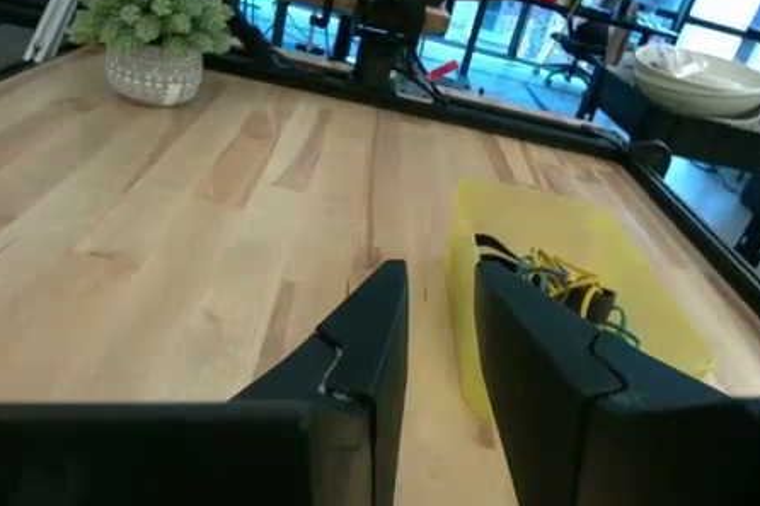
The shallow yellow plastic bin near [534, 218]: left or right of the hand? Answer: Going by the photo, right.
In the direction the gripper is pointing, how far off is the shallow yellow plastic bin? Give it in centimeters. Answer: 30.8 cm in the pointing direction.
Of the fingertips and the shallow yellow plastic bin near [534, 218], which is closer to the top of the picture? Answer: The shallow yellow plastic bin near [534, 218] is closer to the top edge than the fingertips.
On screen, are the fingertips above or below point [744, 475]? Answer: The fingertips appear above point [744, 475] in the photo.
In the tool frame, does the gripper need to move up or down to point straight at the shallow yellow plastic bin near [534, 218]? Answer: The gripper should go down.
